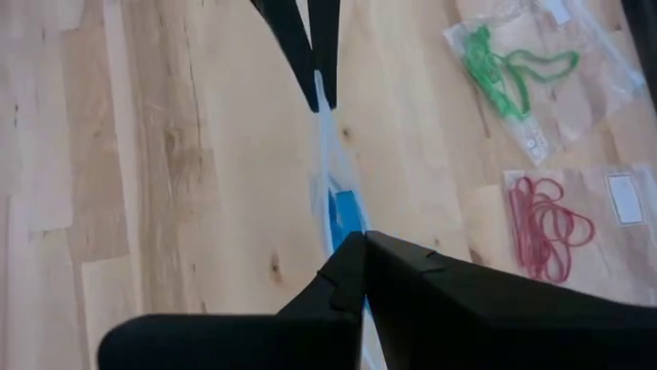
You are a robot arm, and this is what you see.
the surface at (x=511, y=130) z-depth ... 13 in
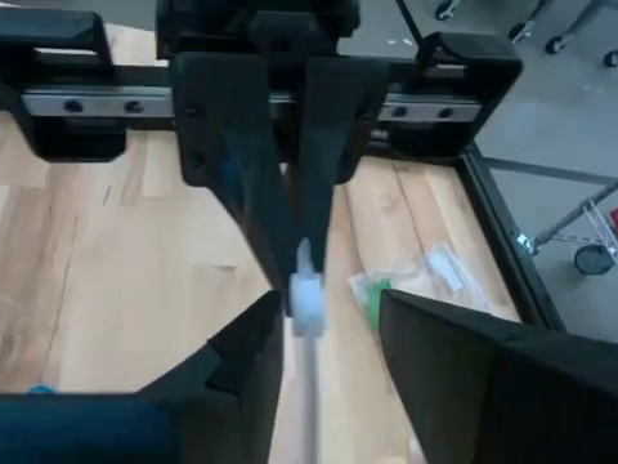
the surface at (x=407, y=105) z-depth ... 7 in
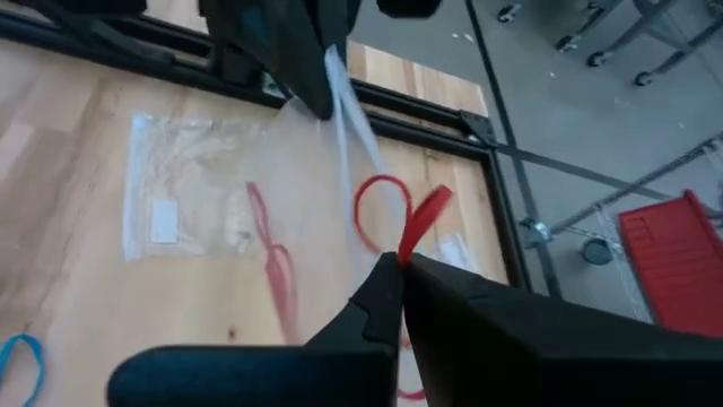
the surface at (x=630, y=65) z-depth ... 126 in
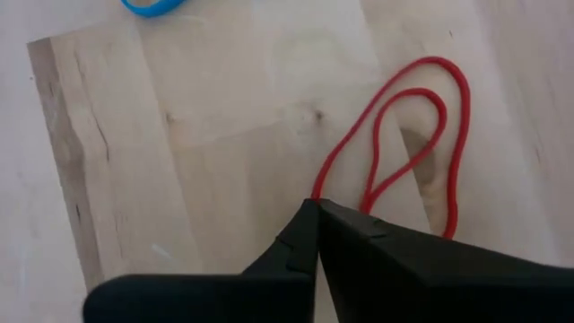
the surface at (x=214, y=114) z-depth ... 5 in
